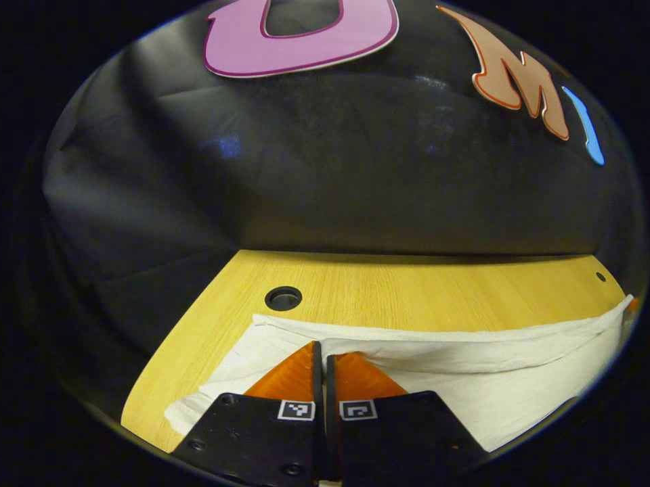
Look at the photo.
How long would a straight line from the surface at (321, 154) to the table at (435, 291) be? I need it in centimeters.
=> 27.7
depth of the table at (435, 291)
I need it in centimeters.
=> 29.0
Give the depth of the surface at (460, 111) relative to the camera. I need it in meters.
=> 0.194
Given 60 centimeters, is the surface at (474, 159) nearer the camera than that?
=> yep
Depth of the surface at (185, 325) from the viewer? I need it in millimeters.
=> 238
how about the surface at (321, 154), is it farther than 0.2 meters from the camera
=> yep
